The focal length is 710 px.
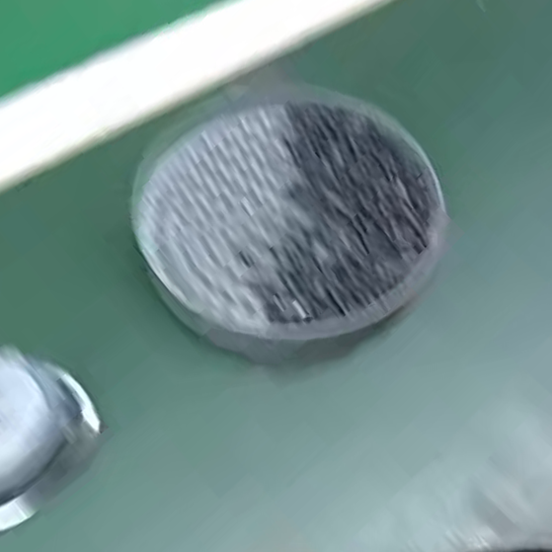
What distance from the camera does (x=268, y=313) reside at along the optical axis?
24.9 cm

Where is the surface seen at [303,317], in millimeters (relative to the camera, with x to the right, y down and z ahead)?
(10, 14, 245)

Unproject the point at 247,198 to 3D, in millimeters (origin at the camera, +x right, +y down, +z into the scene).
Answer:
(-11, -30, 278)

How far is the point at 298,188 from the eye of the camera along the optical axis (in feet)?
0.92

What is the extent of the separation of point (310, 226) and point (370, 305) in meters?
0.04

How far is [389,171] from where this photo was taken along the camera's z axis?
27.8 centimetres

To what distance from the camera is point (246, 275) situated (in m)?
0.26

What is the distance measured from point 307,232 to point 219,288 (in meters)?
0.04

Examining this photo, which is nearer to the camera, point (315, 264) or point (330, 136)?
point (315, 264)

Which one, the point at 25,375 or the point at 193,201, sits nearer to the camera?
the point at 25,375

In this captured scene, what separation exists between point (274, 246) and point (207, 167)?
0.157 ft

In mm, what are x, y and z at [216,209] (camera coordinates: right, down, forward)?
(-23, -26, 276)

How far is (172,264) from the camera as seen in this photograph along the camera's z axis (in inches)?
10.29

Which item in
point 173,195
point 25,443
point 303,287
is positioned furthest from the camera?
point 173,195

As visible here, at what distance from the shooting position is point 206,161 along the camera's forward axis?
288 millimetres

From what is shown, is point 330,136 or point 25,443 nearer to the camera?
point 25,443

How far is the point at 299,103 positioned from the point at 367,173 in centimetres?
4.5

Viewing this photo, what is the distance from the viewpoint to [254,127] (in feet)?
0.97

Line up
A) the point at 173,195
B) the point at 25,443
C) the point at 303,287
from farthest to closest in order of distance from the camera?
the point at 173,195 → the point at 303,287 → the point at 25,443

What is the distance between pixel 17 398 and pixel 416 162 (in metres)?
0.17

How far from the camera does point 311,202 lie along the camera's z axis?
0.903ft

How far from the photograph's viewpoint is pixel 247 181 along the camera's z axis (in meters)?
0.28

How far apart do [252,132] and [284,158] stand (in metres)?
0.02
